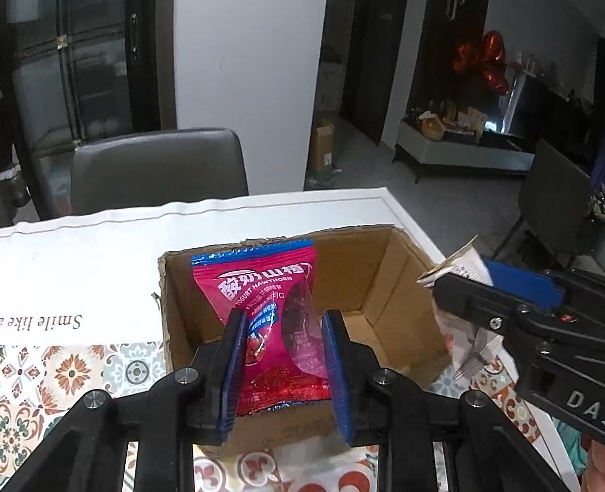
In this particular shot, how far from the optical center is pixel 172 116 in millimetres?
1124

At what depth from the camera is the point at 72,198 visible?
504 mm

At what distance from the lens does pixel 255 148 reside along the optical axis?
1.35 m

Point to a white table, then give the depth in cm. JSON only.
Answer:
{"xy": [87, 260], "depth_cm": 41.8}

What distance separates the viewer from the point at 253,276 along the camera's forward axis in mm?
123

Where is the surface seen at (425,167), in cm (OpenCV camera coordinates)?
(98.3, -61.4, 227.1)

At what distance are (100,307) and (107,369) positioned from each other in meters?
0.10

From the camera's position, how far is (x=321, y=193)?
63.4cm

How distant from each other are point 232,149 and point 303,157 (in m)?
0.91

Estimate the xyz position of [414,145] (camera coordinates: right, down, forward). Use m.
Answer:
(0.869, -0.764, 2.200)

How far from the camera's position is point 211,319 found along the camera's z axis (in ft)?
1.03

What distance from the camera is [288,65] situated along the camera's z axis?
112.7 cm

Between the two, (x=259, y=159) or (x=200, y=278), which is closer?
(x=200, y=278)

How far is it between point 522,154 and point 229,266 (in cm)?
332.1

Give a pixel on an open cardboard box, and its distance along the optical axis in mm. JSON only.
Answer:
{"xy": [368, 281], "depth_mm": 363}

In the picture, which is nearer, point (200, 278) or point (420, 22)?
point (200, 278)

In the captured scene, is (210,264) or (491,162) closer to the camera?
(210,264)

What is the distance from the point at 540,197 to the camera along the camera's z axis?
1.15 meters

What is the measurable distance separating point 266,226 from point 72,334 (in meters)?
0.36

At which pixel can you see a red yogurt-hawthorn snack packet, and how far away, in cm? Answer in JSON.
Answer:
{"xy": [276, 325], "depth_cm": 11.3}
